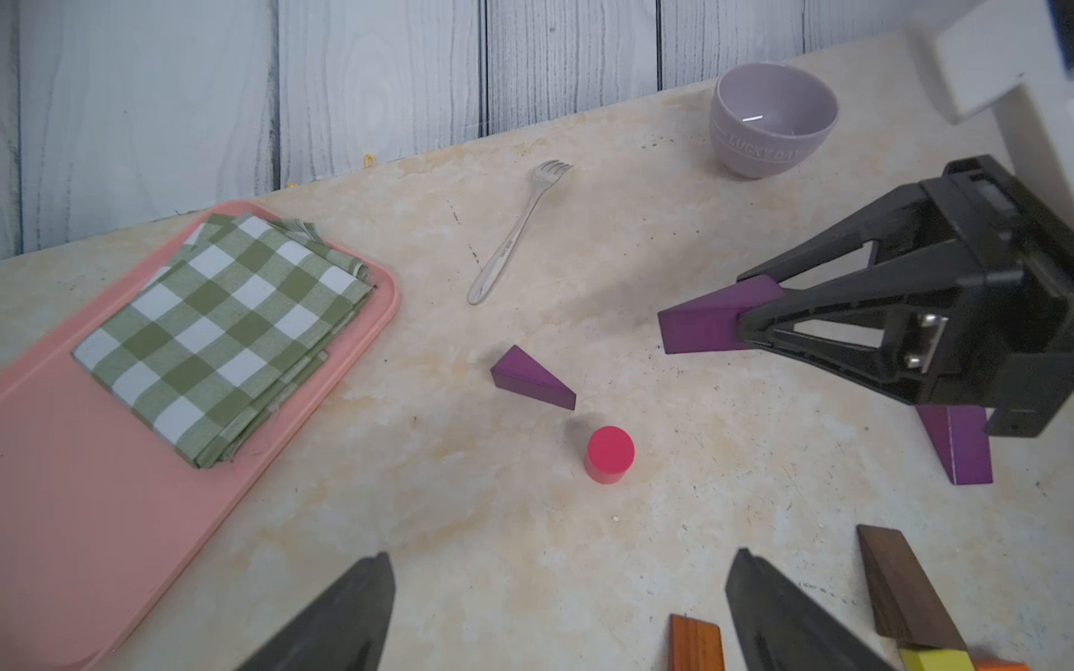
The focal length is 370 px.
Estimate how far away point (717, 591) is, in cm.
23.0
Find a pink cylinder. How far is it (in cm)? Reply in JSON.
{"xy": [608, 454], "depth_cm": 23.6}
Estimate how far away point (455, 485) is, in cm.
25.7
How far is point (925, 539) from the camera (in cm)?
24.7
